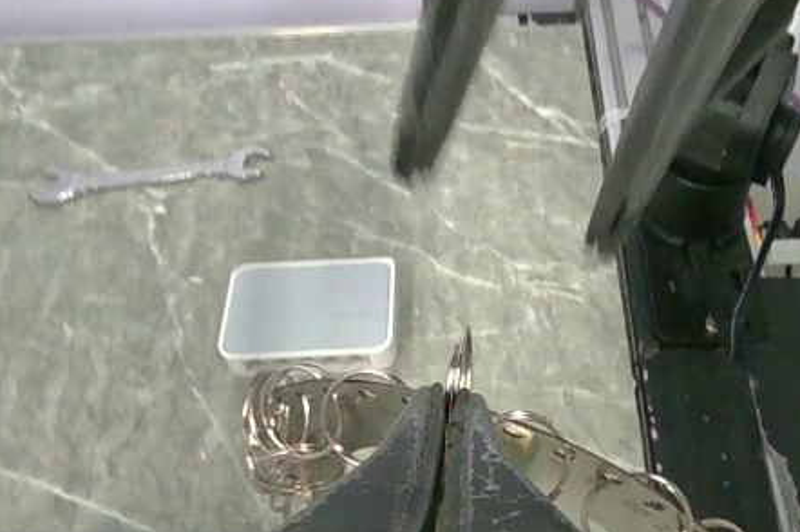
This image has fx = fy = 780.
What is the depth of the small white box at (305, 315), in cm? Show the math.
Actual size ≈ 10.5 cm
Edges: (224, 318), (396, 312)
Apparent size = √((396 − 224)² + (318 − 312)²) = 172 px
Depth = focal length × actual size ÷ apparent size = 780 × 10.5 ÷ 172 = 47.6 cm
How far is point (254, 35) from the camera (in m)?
0.669
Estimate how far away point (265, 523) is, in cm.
42.3
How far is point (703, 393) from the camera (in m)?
0.456
